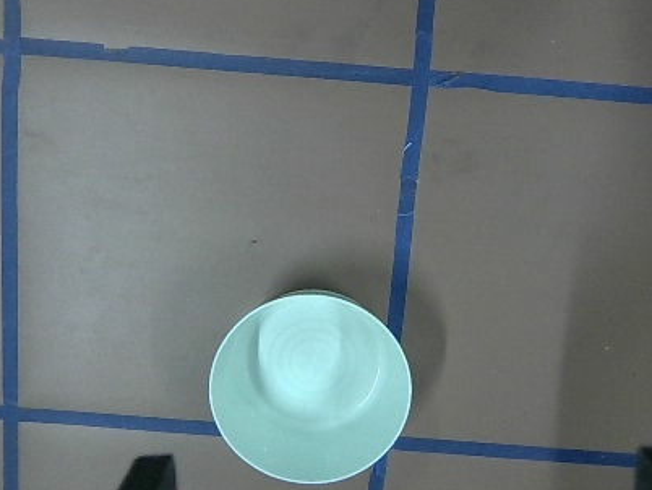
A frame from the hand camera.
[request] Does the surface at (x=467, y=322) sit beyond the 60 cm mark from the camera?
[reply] No.
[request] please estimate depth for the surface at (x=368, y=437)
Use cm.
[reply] Roughly 47.0 cm.
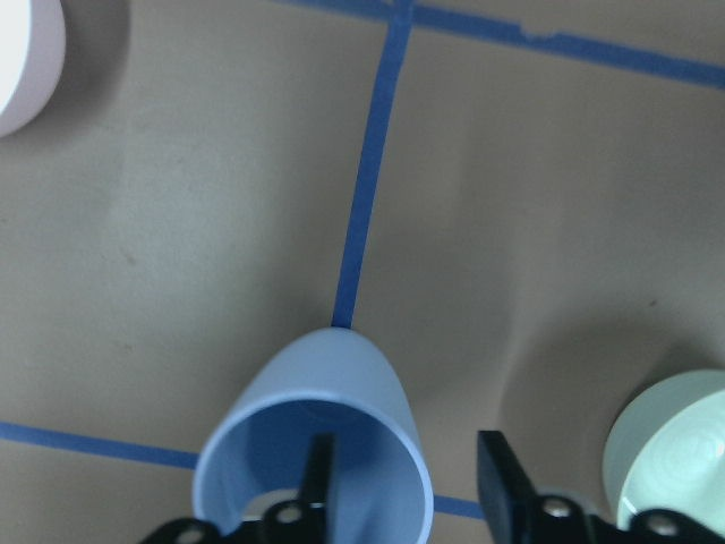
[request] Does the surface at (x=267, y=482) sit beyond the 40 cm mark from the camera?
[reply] No.
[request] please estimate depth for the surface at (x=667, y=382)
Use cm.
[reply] Roughly 26.4 cm.
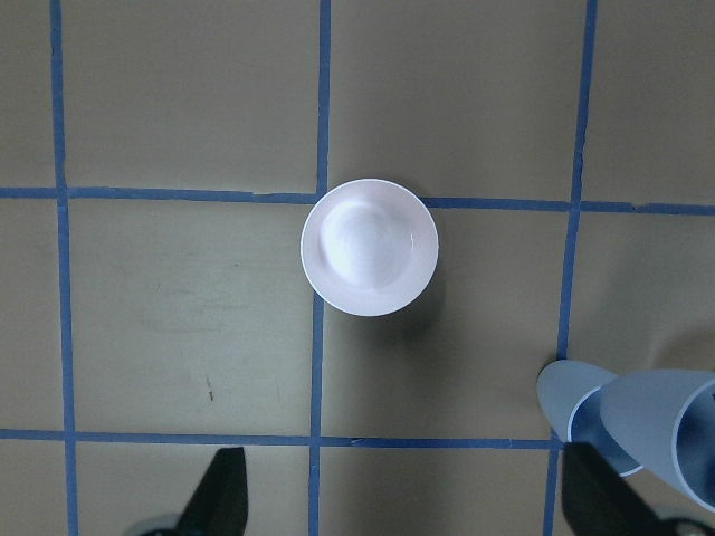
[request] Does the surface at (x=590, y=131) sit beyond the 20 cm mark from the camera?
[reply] Yes.
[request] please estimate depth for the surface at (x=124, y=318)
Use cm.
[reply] Roughly 50.3 cm.
